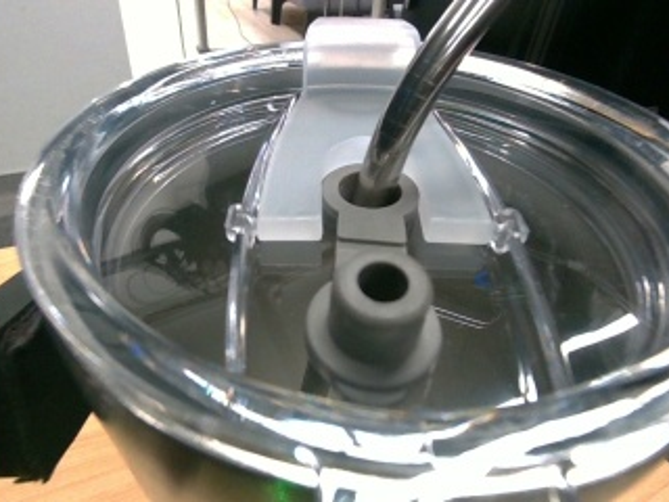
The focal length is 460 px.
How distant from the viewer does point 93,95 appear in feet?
4.811

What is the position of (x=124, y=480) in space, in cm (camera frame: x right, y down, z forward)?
(-11.6, 12.7, 24.5)

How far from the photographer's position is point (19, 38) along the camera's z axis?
1294mm

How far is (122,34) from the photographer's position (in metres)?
1.402

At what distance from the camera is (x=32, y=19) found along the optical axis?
1281 mm

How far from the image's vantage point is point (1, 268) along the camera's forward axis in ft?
1.200

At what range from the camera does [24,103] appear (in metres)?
1.393

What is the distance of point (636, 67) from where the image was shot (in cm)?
111.1

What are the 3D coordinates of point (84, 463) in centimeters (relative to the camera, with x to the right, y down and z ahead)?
(-14.2, 12.0, 24.9)

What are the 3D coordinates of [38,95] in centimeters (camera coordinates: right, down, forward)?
(-94.1, -49.6, 139.5)

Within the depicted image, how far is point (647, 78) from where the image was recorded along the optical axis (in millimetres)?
1089

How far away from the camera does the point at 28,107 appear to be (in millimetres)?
1402
